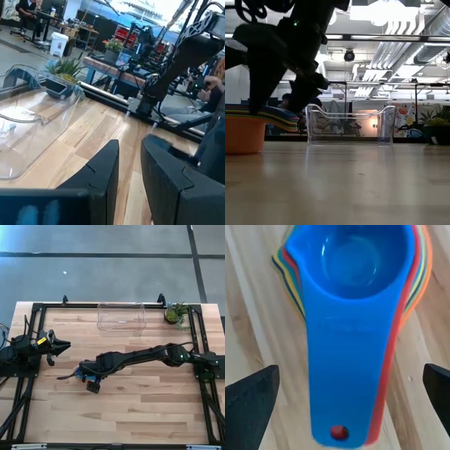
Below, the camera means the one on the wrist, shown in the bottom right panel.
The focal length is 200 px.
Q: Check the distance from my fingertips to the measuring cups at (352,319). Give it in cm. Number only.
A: 3.3
